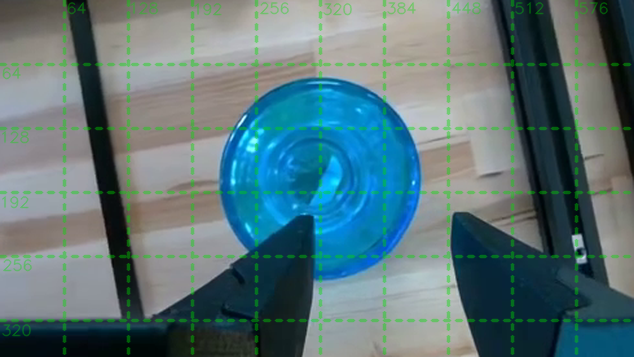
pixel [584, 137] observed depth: 8.4 inches
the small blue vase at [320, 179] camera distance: 5.6 inches
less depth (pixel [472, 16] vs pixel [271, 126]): Pixel [271, 126]
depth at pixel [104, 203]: 9.1 inches
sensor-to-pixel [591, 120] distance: 8.4 inches
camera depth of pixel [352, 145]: 5.5 inches
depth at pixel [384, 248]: 5.6 inches
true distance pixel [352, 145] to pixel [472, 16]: 5.2 inches
